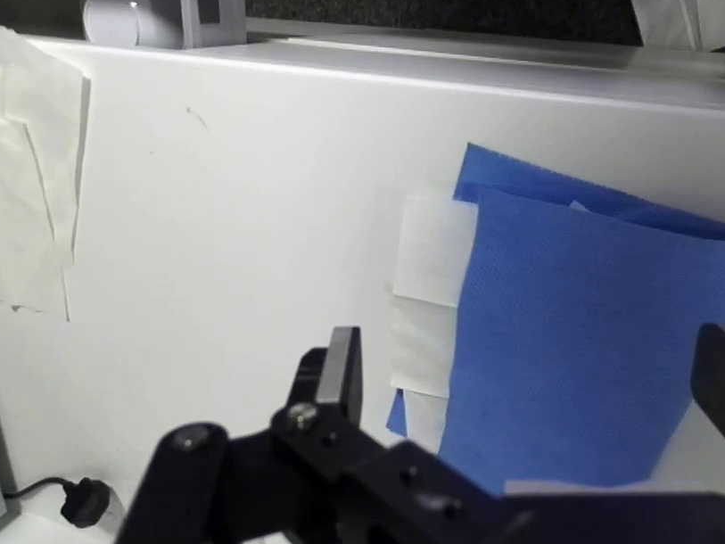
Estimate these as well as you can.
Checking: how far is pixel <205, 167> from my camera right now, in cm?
roughly 48.5 cm
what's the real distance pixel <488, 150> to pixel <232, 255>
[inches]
roughly 9.1 in
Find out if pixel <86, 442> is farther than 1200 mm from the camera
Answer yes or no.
no
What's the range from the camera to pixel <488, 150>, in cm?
roughly 38.7 cm
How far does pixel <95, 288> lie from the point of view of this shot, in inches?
roughly 23.1 in
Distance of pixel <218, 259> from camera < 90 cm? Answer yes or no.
yes
